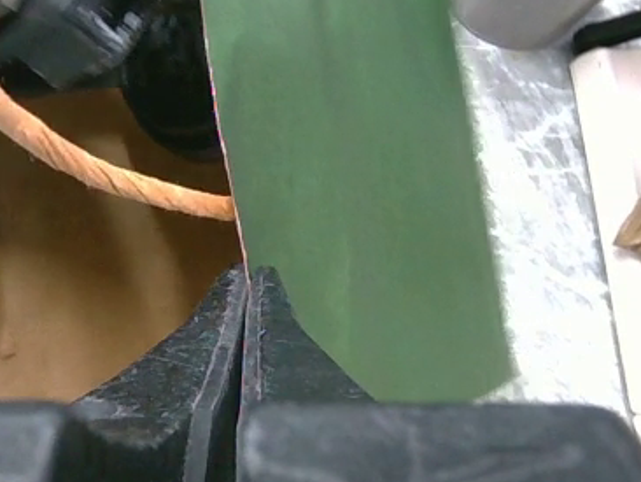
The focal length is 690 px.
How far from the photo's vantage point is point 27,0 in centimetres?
13.7

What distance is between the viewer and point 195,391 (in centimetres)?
8.2

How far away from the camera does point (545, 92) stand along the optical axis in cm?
46.9

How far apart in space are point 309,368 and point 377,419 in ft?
0.187

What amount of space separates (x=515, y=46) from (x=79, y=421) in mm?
473

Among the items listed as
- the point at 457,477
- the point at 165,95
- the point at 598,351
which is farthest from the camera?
the point at 598,351

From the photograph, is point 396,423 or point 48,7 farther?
point 48,7

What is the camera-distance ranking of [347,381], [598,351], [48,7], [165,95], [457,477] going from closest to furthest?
[457,477]
[347,381]
[48,7]
[165,95]
[598,351]

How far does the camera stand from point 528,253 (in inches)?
17.76

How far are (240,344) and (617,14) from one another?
0.474m

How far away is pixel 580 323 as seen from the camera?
45.0cm

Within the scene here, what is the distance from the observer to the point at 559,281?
17.78 inches

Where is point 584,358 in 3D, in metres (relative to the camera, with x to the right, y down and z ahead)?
(0.164, 0.073, 0.447)

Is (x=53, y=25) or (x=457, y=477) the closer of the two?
(x=457, y=477)

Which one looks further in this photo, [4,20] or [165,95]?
[165,95]

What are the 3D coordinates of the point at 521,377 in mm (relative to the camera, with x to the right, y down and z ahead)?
(123, 84, 439)

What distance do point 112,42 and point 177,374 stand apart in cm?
8.2

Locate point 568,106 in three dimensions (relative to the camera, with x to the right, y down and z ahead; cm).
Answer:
(16.6, -9.1, 47.0)

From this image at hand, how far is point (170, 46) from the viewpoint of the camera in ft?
0.835

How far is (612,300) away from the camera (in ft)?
1.476

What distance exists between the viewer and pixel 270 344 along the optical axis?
99 millimetres

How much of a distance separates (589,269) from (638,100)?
0.112 m

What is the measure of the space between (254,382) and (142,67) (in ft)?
0.676
